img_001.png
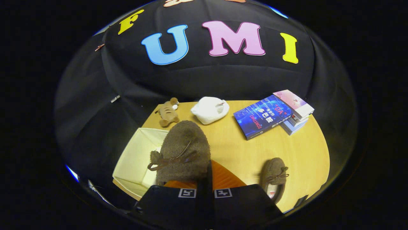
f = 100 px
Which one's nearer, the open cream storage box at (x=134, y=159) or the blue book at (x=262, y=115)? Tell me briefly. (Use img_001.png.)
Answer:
I'd say the open cream storage box.
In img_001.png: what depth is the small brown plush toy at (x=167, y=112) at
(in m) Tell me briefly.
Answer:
About 0.605 m from the camera.
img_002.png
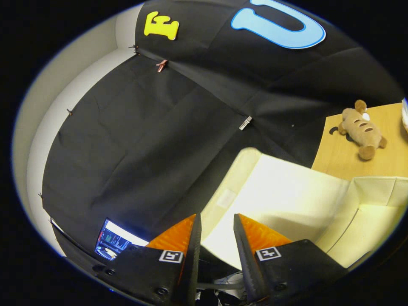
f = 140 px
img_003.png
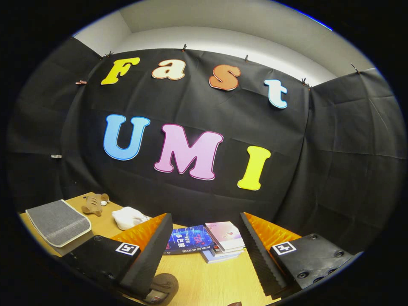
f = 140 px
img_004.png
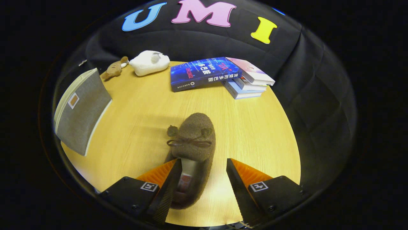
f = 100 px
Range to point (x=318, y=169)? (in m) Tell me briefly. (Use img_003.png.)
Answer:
Its depth is about 0.691 m.
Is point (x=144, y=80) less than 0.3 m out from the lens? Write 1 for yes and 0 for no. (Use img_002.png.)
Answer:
0
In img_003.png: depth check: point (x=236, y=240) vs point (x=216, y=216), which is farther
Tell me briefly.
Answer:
Point (x=216, y=216) is further away.
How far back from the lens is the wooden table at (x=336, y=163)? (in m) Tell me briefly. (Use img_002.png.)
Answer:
It's about 0.301 m away.
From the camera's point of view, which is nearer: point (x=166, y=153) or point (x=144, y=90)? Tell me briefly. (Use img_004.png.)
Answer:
Point (x=166, y=153), it seems.
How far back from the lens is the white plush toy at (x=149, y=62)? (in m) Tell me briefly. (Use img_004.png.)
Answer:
Depth: 0.338 m.
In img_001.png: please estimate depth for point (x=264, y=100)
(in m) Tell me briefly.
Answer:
About 0.503 m from the camera.
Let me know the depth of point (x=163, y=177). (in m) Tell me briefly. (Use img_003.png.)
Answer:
Depth: 0.793 m.
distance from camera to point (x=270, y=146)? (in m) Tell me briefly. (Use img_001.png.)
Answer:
That's 0.381 m.
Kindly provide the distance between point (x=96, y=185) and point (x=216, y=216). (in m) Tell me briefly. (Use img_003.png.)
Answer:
That's roughly 0.920 m.
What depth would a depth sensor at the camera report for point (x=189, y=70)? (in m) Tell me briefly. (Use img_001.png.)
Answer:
Depth: 0.619 m.
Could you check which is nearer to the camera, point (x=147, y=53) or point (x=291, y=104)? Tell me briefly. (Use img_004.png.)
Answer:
Point (x=147, y=53) is nearer.
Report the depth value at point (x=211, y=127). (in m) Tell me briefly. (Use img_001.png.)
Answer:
Maybe 0.535 m.
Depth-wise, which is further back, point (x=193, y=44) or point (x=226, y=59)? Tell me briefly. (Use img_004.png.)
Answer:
Point (x=193, y=44), by depth.
